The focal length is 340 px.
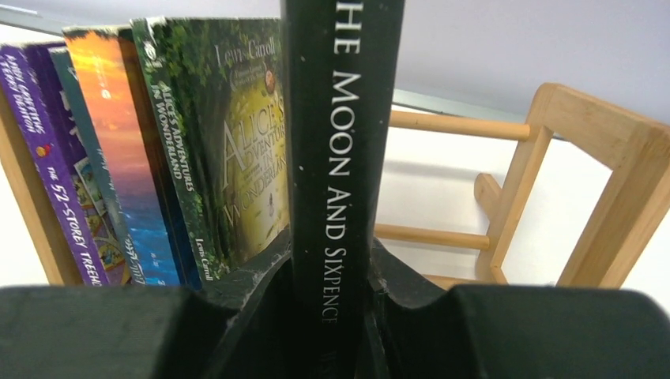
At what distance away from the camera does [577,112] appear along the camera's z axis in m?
0.224

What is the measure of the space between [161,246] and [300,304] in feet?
0.442

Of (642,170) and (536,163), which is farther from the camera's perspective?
(536,163)

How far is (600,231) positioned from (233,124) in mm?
217

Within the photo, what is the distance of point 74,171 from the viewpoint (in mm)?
193

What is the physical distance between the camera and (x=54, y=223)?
209 millimetres

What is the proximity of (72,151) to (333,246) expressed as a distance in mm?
188

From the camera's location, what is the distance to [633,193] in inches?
6.76

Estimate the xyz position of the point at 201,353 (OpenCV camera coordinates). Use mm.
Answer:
(-17, 21, 43)

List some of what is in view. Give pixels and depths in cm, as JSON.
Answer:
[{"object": "green Alice book", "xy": [238, 158], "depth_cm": 20.3}]

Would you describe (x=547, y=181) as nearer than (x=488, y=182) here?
No

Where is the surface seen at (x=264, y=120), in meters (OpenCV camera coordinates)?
(-0.048, -0.047, 0.239)

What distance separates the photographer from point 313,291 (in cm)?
8.3

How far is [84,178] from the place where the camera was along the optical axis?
7.80 inches

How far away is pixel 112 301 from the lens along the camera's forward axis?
0.033 metres

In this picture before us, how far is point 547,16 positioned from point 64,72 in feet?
1.223

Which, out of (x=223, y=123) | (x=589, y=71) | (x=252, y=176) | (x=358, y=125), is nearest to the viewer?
(x=358, y=125)

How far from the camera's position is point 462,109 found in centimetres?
43.7
